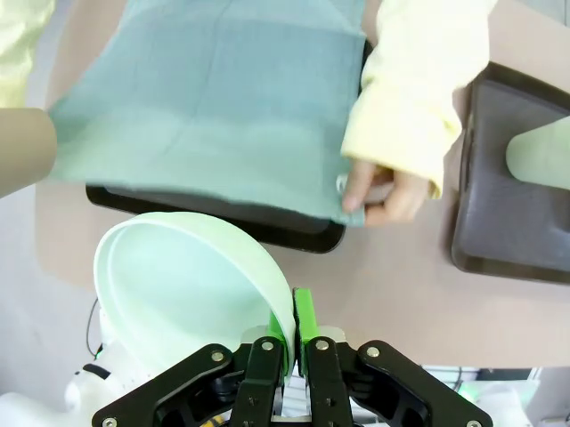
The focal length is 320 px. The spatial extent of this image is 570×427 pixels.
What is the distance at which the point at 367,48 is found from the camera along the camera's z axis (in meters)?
0.365

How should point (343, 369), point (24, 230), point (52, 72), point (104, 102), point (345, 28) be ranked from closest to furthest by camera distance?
point (343, 369) < point (345, 28) < point (104, 102) < point (52, 72) < point (24, 230)

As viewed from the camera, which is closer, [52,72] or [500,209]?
[500,209]

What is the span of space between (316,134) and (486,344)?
408 mm

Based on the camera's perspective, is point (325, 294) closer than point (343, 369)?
No

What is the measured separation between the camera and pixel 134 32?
40.3cm

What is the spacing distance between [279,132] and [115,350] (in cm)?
52.4

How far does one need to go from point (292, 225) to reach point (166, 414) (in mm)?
353

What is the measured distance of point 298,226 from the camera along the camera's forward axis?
0.425 metres

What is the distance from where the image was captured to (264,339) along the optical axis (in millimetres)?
111

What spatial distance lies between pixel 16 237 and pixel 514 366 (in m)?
2.306

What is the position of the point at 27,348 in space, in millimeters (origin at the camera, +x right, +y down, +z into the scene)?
(-1834, 909, 1637)

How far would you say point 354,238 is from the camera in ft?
1.379

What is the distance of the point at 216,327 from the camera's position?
0.173 m

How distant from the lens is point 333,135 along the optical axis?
1.271ft

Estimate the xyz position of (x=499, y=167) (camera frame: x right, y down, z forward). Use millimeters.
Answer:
(293, -72, 376)

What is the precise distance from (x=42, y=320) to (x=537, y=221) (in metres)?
2.315

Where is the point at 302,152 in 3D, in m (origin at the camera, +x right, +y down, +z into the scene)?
(0.020, -0.082, 0.389)

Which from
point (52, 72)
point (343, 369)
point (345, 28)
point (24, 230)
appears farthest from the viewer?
point (24, 230)

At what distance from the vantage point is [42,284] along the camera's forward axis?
1.497m

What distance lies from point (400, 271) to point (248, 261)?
34.7 centimetres

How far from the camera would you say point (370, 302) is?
429mm
